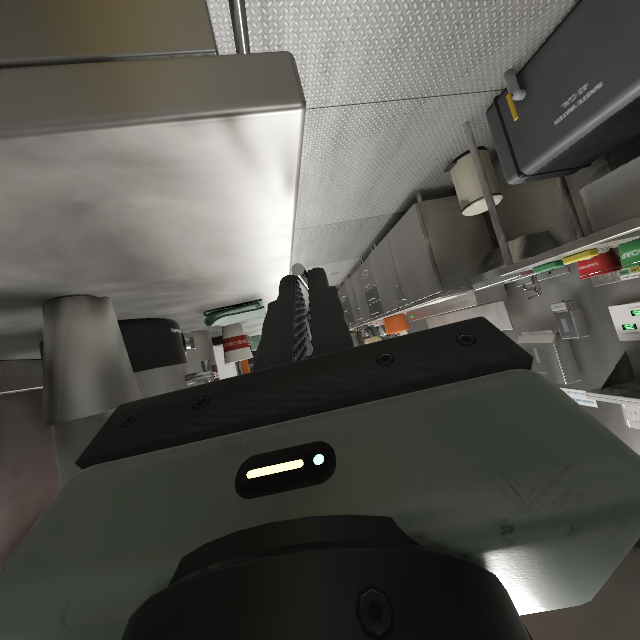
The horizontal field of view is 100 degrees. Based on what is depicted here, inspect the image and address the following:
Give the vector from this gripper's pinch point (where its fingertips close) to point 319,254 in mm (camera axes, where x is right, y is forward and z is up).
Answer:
(3, 2996, 753)

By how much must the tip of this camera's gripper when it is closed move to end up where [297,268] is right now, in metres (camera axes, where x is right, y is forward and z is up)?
(-0.004, -0.023, 0.009)

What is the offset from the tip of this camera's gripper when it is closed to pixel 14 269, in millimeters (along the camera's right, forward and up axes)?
(-253, 46, 21)

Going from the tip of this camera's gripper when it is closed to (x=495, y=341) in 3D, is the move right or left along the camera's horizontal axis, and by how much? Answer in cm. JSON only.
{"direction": "right", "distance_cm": 5.2}

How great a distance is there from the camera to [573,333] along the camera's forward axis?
1656 millimetres

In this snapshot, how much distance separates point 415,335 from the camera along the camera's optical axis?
0.074 meters

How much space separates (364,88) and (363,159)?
0.480 metres

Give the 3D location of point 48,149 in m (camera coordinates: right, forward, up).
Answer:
(-0.133, 0.132, 0.084)

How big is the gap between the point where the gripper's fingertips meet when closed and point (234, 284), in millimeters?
277

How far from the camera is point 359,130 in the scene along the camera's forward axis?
4.580ft

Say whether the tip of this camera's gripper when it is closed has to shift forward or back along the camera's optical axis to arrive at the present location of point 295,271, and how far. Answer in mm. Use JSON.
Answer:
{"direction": "back", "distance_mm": 23}

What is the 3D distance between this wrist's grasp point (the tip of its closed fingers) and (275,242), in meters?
0.145

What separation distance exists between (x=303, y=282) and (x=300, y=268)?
0.020m

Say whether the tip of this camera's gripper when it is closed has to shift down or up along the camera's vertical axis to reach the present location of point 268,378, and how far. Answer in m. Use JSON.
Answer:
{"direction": "down", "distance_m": 0.038}

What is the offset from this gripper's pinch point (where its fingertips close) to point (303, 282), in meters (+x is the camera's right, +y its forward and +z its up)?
(-0.002, -0.004, 0.003)

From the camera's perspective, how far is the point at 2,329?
0.374m

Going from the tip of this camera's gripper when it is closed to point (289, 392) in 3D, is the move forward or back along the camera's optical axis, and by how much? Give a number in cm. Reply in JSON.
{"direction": "back", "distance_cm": 11.7}

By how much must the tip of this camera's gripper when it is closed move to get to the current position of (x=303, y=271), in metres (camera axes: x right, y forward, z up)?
(0.000, -0.023, 0.007)

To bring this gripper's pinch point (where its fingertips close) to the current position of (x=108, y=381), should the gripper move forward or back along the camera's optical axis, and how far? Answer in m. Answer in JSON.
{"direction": "forward", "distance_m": 0.124}
